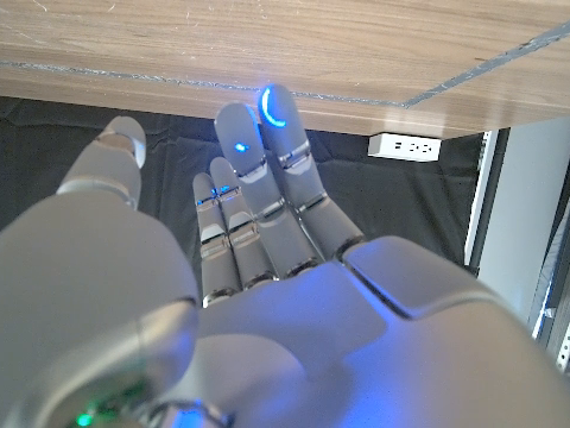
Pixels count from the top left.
Operator: what depth is the surface at (401, 64) at
Robot: about 295 mm
Operator: How far from the camera would you say the surface at (192, 219) is?
Robot: about 675 mm
Operator: Which has more distance from the camera: the surface at (124, 63) or the surface at (445, 196)?
Robot: the surface at (445, 196)
Operator: am i right that the surface at (312, 93) is further from camera than the surface at (385, 153)
Robot: no
